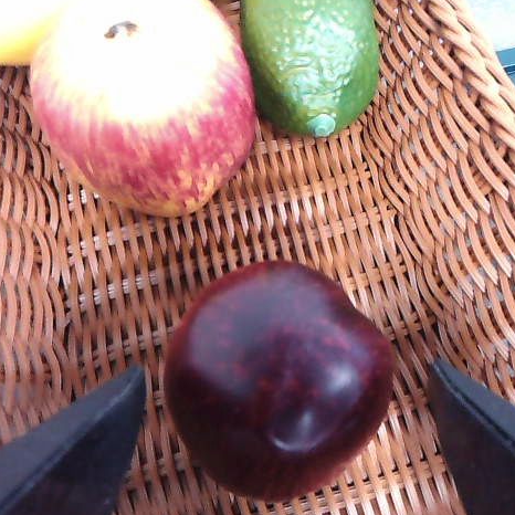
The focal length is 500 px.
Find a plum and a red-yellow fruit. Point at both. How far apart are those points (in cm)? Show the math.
Plum: at (279, 379), depth ≈ 11.5 cm
Red-yellow fruit: at (143, 101), depth ≈ 14.2 cm
Gap in the image plane ≈ 8.2 cm
Depth gap = 14.2 − 11.5 = 2.7 cm
Total distance = √(gap in the image plane² + depth gap²) = √(8.2² + 2.7²) = 8.6 cm
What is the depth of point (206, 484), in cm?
16.5
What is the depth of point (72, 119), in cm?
14.4
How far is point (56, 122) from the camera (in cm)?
14.7
